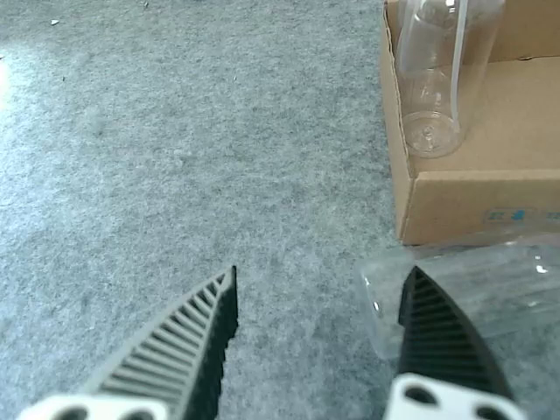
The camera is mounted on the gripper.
Give the depth of the loose bottle near x=491, y=284 relative to the camera.
[A] 13.1 cm
[B] 18.8 cm

B

Let me know the depth of the surface at x=329, y=318.
[A] 19.9 cm
[B] 12.5 cm
[C] 7.9 cm

A

Is the surface at x=343, y=232 nearer than 50 cm to the camera or not?
[A] No
[B] Yes

B

How much more distant from the viewpoint is the surface at x=350, y=23 than the surface at x=21, y=268?
[A] 29.7 cm
[B] 3.5 cm
[C] 7.1 cm
[D] 14.5 cm

C

Checking: how far is the surface at x=508, y=312 from my camera right now?
[A] 5.8 cm
[B] 17.8 cm
[C] 3.3 cm
[D] 10.2 cm

B

